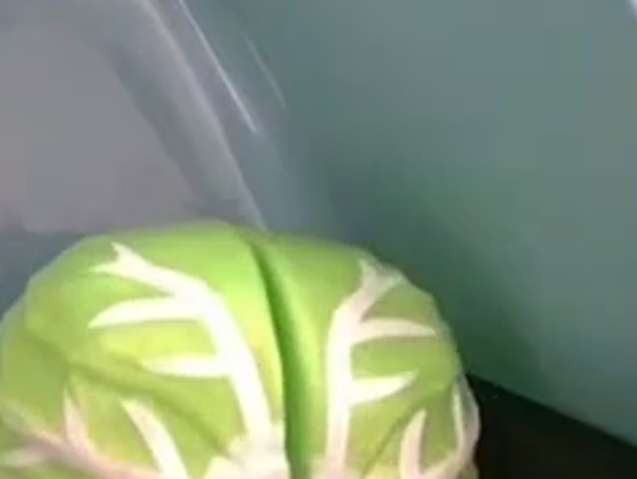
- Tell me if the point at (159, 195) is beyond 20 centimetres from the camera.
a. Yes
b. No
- b.
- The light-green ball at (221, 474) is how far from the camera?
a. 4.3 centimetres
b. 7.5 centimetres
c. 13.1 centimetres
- b.
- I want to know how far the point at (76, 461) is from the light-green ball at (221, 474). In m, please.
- 0.013 metres
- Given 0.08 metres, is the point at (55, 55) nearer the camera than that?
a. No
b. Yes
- a.
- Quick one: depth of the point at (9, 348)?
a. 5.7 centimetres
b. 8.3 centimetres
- b.
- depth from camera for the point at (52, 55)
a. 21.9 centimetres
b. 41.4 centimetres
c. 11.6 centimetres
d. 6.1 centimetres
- c.
